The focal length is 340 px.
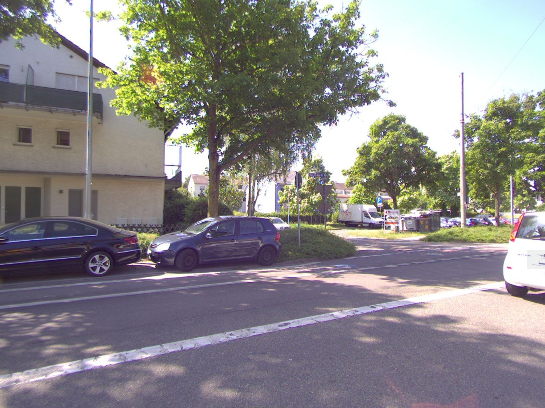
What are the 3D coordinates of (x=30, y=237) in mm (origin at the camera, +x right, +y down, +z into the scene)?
(-5515, 746, 7430)

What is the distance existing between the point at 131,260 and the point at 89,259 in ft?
6.50

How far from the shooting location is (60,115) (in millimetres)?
15908

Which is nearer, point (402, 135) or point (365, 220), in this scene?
point (402, 135)

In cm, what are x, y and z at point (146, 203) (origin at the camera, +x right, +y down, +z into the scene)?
(-681, -3, 1786)

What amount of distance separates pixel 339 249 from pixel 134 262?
290 inches

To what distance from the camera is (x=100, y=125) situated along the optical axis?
17.0m

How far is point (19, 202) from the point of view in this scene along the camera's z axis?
15.5 metres

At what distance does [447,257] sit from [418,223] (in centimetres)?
2237

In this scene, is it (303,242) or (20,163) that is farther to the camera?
(20,163)

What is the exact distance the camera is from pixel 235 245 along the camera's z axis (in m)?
9.96

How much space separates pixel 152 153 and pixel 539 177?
102 feet

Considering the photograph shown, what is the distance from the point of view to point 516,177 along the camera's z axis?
2747 cm

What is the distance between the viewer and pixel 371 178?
27772mm

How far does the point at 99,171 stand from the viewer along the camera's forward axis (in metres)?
15.9

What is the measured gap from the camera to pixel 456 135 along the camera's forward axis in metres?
23.1

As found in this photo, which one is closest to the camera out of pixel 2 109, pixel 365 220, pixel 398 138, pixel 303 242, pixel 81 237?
pixel 81 237

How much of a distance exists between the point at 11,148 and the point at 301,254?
47.4 ft

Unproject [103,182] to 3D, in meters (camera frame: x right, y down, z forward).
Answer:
(-8.72, -1.09, 16.98)

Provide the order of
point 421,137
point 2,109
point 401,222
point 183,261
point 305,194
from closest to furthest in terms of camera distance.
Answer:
point 183,261, point 2,109, point 421,137, point 401,222, point 305,194

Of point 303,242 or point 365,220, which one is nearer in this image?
point 303,242

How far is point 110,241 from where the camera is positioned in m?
8.29

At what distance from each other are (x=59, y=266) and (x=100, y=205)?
10.1 m
